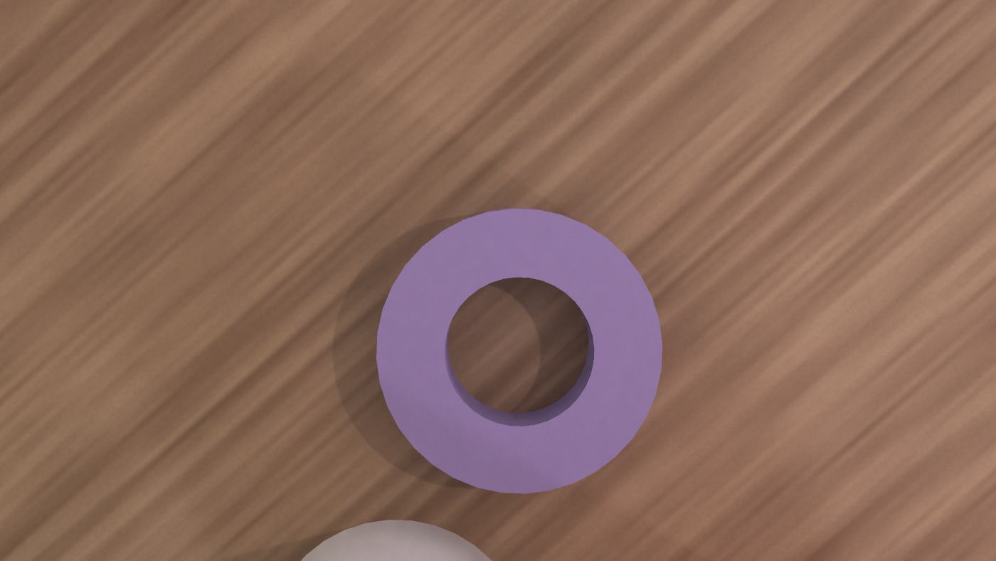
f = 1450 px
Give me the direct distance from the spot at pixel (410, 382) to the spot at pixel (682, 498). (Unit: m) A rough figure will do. I'd say 0.07 metres.
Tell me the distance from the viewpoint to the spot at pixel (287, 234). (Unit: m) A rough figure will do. Somewhere near 0.33 metres.
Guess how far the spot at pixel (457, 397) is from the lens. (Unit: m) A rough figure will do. 0.31 metres, roughly.
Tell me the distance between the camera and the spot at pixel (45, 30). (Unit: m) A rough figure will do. That's 0.32 metres.
